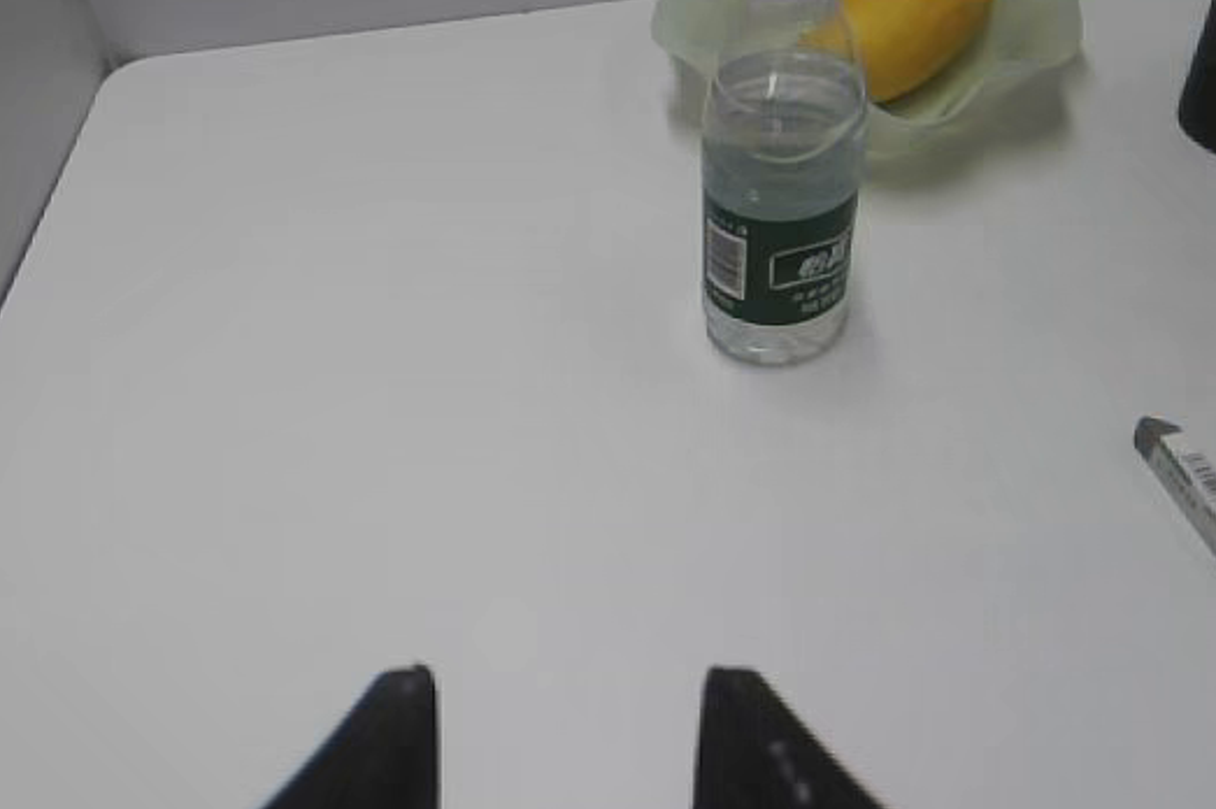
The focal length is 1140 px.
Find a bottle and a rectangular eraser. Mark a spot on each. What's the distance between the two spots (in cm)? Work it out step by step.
Bottle: at (787, 96), depth ≈ 39.3 cm
Rectangular eraser: at (1212, 507), depth ≈ 38.7 cm
Difference in the image plane ≈ 19.9 cm
Depth difference = 39.3 − 38.7 = 0.6 cm
Distance = √(difference in the image plane² + depth difference²) = √(19.9² + 0.6²) = 19.9 cm
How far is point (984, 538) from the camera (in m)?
0.41
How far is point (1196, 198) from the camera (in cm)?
50.8
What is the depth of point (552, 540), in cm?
42.7
